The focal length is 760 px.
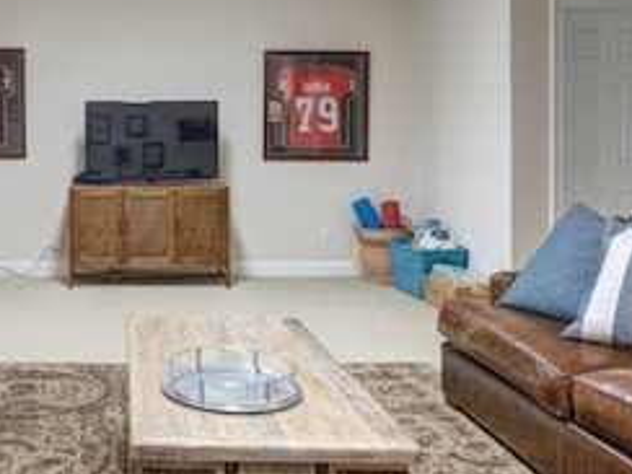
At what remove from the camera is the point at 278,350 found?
269 centimetres

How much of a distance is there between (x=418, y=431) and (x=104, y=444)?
1232 mm

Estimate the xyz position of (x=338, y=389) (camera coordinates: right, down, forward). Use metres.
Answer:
(0.04, 0.43, 2.34)

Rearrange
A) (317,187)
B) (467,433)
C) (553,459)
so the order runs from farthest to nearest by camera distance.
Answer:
(317,187)
(467,433)
(553,459)

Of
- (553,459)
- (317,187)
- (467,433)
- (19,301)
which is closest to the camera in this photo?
(553,459)

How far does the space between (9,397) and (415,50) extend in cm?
445

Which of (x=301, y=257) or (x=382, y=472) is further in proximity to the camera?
(x=301, y=257)

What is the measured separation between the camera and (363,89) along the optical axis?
252 inches

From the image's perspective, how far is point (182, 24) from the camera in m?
5.92

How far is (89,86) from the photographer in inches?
227

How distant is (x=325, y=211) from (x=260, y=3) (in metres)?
1.76

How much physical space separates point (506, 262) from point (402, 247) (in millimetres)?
854

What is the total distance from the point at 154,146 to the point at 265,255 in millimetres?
1295

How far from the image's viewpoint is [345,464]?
1981mm

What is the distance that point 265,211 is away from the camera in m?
6.29

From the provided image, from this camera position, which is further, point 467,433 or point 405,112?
point 405,112

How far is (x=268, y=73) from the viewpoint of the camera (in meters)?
6.15

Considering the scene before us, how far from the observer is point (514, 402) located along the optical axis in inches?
121

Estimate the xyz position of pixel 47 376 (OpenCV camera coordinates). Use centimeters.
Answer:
(-128, 68, 356)

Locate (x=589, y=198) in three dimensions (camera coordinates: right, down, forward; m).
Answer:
(1.63, -0.28, 5.36)

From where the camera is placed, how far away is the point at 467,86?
5599 millimetres

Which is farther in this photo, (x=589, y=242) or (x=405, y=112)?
(x=405, y=112)

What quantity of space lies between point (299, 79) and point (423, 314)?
2.13 meters
